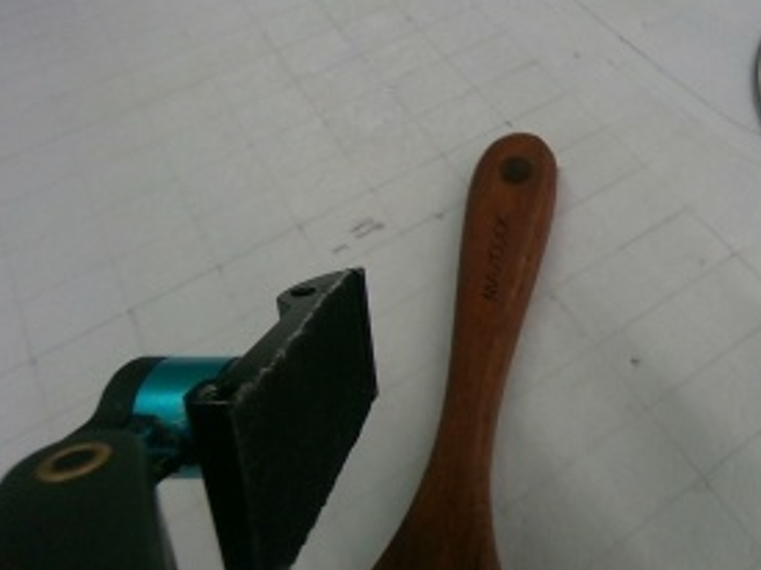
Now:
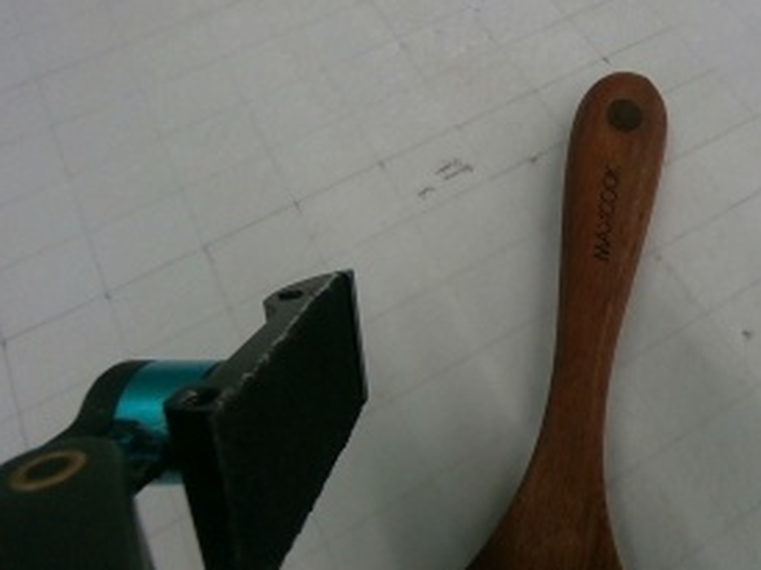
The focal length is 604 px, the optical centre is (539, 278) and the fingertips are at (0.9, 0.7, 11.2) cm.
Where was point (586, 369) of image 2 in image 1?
[472, 399]
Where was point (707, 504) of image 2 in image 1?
[597, 524]
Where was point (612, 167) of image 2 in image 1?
[502, 216]
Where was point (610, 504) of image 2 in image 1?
[497, 527]
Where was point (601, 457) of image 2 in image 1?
[488, 481]
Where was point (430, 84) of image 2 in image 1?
[348, 154]
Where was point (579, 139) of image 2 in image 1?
[475, 193]
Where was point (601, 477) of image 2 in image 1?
[487, 499]
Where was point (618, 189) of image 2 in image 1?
[507, 235]
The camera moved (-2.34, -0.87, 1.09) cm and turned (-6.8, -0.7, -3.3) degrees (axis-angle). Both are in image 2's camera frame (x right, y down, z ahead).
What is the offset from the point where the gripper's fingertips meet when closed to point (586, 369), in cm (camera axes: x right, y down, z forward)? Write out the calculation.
Same point in image 1: (472, 399)
Lens distortion: small
Corrected for the turn = (472, 399) rotated by (6.8, 0.7, 3.3) degrees = (476, 322)
Disparity in x = 476 - 586 = -110 px
Pixels from centre = 476 - 539 = -63 px
Depth = (focal length * move right - pixels from centre * move ahead) / disparity = (604 * (-2.34) - (-63) * 1.09) / (-110) = (-1413.36 - (-68.67)) / (-110) = -1344.69 / (-110) = 12.2 cm
Right of the camera = (x - centre x) * depth / focal length = (586 - 539) * 12.2 / 604 = 0.9 cm
Down from the camera = (y - centre y) * depth / focal length = (369 - 278) * 12.2 / 604 = 1.8 cm
From the fingertips = (right, down, depth) - fingertips = (0.9, 1.8, 12.2) - (0.9, 0.7, 11.2) = (0.0, 1.1, 1.0) cm
Would closing now pinch that exact spot? maybe
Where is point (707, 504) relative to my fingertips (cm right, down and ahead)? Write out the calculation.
Same point in image 1: (597, 524)
Lens distortion: small
Corrected for the turn = (597, 524) rotated by (6.8, 0.7, 3.3) degrees = (590, 447)
Disparity in x = 590 - 707 = -117 px
Pixels from centre = 590 - 539 = 51 px
Depth = (focal length * move right - pixels from centre * move ahead) / disparity = (604 * (-2.34) - 51 * 1.09) / (-117) = (-1413.36 - 55.59) / (-117) = -1468.95 / (-117) = 12.6 cm
Right of the camera = (x - centre x) * depth / focal length = (707 - 539) * 12.6 / 604 = 3.5 cm
Down from the camera = (y - centre y) * depth / focal length = (504 - 278) * 12.6 / 604 = 4.7 cm
From the fingertips = (right, down, depth) - fingertips = (3.5, 4.7, 12.6) - (0.9, 0.7, 11.2) = (2.6, 4.0, 1.4) cm
Would closing now pinch that exact spot? no
